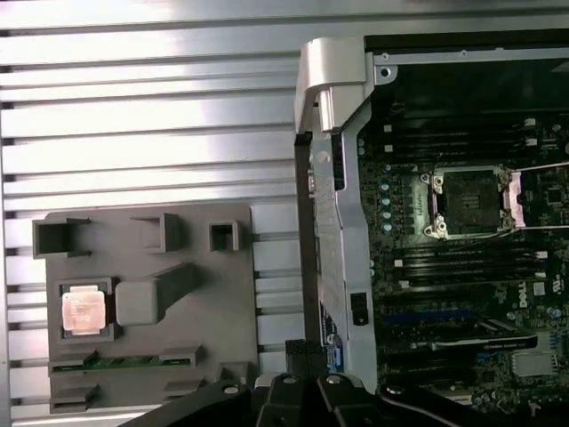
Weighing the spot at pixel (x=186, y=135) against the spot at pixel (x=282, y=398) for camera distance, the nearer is the spot at pixel (x=282, y=398).
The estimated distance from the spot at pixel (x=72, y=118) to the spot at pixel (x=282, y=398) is 397 millimeters.
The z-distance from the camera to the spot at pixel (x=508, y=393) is 364 millimeters.
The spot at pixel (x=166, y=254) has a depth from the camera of 374 millimeters.
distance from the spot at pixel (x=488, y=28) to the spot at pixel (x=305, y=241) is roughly 318 millimeters
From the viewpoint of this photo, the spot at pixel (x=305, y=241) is 366 millimeters away.
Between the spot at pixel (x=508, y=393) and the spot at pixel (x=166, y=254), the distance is 387 millimeters.
